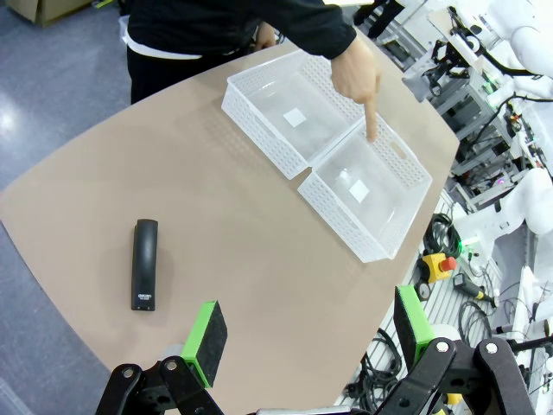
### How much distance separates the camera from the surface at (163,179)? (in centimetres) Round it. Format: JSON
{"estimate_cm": 47}

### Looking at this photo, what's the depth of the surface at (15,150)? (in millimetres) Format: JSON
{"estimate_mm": 1135}

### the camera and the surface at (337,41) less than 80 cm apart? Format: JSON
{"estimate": true}

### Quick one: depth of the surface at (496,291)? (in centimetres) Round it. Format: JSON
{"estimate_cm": 101}

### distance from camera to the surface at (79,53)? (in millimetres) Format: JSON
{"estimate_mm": 1477}

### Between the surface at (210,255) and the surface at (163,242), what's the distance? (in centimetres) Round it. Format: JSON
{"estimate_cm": 7}

